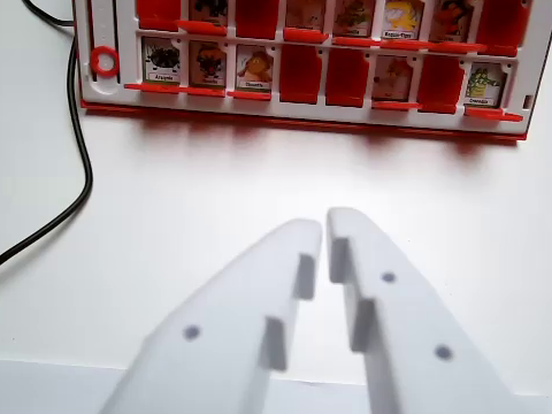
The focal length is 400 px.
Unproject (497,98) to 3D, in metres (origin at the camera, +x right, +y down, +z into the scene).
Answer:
(0.151, -0.075, 0.267)

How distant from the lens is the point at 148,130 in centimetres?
27.7

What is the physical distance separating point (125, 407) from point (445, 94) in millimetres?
270

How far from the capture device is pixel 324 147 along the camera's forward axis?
0.28 meters

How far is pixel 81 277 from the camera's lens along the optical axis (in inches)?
9.16

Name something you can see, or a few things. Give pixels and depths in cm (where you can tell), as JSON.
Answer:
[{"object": "small red ring", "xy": [104, 62]}, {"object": "red-and-white game board", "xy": [313, 92], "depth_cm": 26.8}, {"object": "black cable", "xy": [87, 184]}]

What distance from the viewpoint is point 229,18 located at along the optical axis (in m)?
0.25

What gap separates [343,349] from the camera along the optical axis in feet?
0.72

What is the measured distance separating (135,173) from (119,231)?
0.04m

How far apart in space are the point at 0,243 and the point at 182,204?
0.349ft

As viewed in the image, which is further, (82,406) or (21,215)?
(21,215)

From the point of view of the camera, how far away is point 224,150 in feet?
0.89

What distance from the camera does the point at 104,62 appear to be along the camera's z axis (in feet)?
0.87

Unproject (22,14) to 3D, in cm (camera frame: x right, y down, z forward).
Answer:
(-20.5, -15.7, 31.8)

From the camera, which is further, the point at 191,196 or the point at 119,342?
the point at 191,196

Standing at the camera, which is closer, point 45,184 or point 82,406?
point 82,406

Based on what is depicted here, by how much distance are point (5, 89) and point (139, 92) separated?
0.342ft

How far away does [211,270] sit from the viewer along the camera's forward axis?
237 mm
